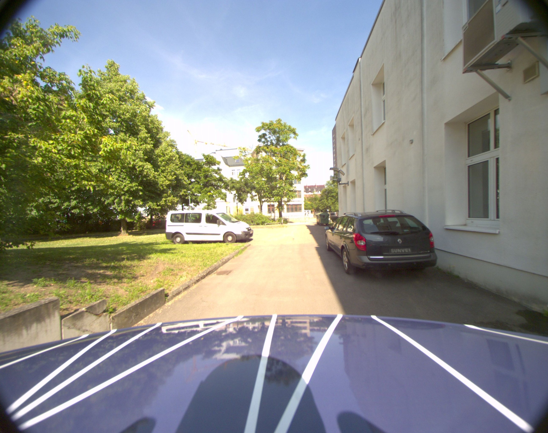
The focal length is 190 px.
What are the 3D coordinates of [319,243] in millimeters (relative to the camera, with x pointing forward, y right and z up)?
(10076, 2354, -1297)

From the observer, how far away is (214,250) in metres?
8.38

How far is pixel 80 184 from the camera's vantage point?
3.78 meters

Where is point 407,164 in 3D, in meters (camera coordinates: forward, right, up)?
(5.42, 3.72, 1.52)

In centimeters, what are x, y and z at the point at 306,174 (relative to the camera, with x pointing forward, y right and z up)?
(2831, 462, 643)

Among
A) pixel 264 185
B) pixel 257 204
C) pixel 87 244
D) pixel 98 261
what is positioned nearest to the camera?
pixel 98 261

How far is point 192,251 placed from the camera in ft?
26.7

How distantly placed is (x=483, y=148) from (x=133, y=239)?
61.1ft

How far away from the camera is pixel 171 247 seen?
9.89 m

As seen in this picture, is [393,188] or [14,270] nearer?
[14,270]

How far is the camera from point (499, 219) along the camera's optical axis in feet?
10.3

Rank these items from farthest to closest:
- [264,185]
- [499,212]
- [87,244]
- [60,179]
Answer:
[264,185], [87,244], [60,179], [499,212]

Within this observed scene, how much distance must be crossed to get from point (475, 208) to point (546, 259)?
6.53 ft

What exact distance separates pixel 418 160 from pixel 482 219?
1.85 meters

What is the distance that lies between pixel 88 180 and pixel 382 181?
919 cm

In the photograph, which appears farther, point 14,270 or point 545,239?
point 14,270

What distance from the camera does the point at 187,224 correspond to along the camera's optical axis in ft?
34.5

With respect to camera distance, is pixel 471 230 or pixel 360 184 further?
pixel 360 184

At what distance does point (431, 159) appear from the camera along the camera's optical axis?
4.58 meters

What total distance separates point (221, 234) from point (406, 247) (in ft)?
27.8

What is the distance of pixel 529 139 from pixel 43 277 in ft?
27.6

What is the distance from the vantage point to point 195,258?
7019 millimetres

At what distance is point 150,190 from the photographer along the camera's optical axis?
15.6 meters
